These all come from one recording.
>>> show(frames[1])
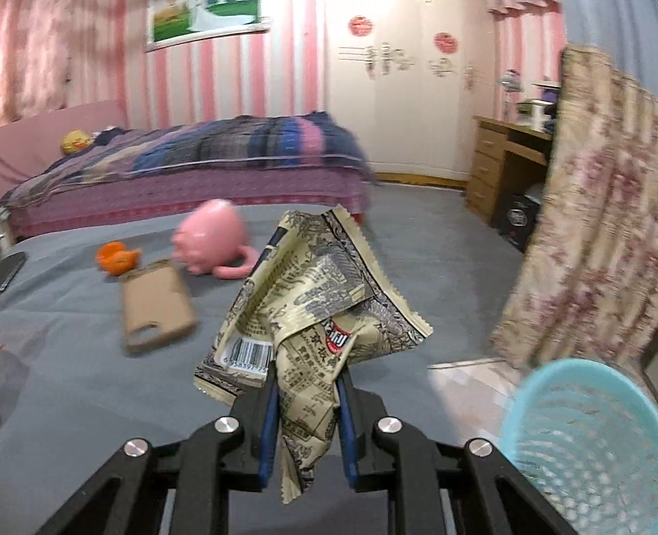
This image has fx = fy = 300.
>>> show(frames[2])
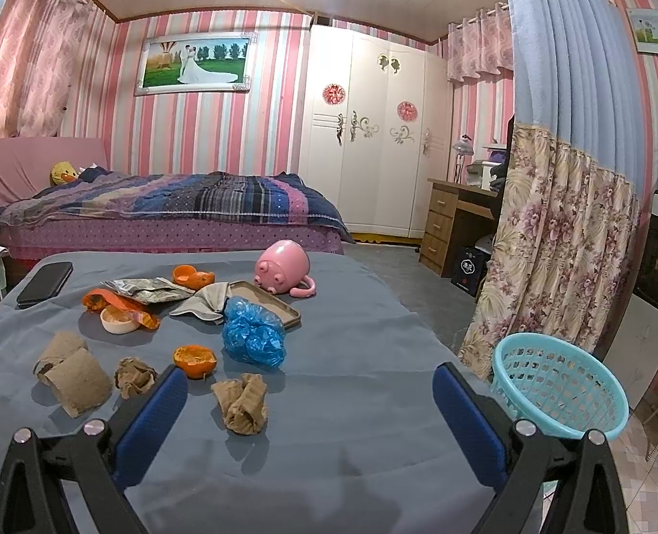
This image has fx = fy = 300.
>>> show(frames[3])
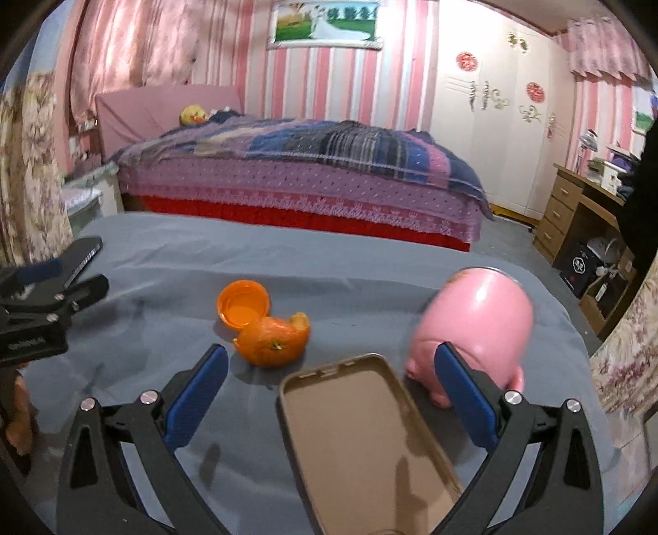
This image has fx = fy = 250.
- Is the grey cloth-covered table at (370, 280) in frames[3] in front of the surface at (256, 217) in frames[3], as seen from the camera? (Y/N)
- Y
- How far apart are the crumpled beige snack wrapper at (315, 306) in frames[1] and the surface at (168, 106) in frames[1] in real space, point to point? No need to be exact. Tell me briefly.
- Around 3.5 metres, point to point.
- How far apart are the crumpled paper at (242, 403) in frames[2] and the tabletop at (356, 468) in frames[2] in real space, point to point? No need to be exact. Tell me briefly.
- Close to 0.1 metres.
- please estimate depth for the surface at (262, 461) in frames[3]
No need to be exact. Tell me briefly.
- 0.1 metres.
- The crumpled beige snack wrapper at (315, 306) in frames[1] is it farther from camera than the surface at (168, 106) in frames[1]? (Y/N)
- N
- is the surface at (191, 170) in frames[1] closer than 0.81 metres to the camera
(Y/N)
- N
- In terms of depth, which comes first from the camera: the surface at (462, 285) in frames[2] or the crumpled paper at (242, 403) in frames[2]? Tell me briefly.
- That's the crumpled paper at (242, 403) in frames[2].
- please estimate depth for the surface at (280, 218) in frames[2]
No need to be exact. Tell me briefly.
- Its depth is about 1.3 metres.
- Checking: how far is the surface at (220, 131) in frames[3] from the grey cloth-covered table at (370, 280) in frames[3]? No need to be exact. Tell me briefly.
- 1.6 metres or so.
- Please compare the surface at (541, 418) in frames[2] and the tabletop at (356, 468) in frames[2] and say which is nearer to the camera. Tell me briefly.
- The tabletop at (356, 468) in frames[2] is nearer.
